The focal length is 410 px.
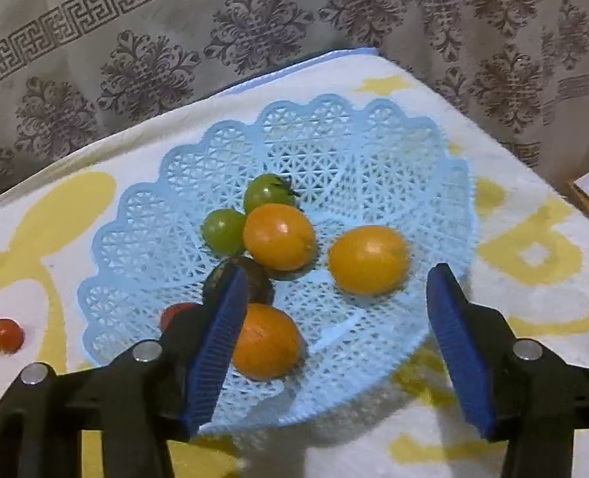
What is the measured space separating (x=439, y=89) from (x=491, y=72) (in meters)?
0.11

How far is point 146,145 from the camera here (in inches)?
16.46

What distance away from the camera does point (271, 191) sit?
24.6 cm

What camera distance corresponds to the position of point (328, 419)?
16.9cm

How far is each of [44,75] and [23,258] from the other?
0.831ft

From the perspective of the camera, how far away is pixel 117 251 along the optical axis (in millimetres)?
234

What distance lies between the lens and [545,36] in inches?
21.16

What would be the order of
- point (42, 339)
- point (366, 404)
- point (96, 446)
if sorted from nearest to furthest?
point (366, 404) < point (96, 446) < point (42, 339)

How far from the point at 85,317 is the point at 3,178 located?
18.14 inches

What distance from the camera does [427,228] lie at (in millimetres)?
196

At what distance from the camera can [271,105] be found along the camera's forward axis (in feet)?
0.88

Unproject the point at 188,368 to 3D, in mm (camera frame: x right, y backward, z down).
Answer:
(-23, -81, 28)

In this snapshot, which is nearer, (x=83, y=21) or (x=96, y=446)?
(x=96, y=446)

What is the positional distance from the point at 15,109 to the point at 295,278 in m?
0.48

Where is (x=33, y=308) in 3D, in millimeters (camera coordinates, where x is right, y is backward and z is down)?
(-222, -290, 68)

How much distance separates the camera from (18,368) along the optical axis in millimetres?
251

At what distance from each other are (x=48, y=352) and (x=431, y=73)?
0.50 metres

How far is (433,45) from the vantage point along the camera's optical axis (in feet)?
1.39

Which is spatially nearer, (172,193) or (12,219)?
(172,193)

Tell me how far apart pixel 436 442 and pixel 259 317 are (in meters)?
0.09

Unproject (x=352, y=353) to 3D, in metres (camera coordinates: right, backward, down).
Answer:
(0.025, -0.178, 0.053)

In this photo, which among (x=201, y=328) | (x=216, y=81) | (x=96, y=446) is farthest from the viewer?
(x=216, y=81)

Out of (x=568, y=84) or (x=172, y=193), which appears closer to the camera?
(x=172, y=193)
